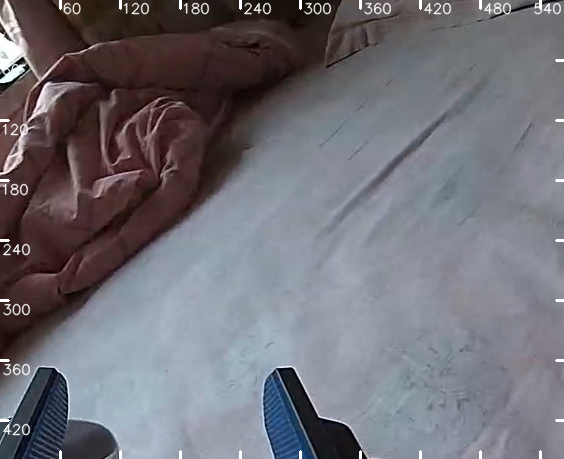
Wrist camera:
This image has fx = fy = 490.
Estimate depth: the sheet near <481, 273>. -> 10.2 inches.
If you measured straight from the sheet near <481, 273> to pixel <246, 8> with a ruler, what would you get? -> 39.7 inches.
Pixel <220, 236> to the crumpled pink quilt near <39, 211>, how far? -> 11.8 inches.
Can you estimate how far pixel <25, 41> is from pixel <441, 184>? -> 39.1 inches.
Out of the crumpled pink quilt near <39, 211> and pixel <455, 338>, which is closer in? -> Pixel <455, 338>.
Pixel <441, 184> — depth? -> 13.8 inches.
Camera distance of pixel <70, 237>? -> 23.8 inches.
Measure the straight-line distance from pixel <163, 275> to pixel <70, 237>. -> 7.5 inches.
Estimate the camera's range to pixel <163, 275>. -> 19.9 inches.
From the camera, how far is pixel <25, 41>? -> 37.0 inches.
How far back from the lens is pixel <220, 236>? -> 19.8 inches.
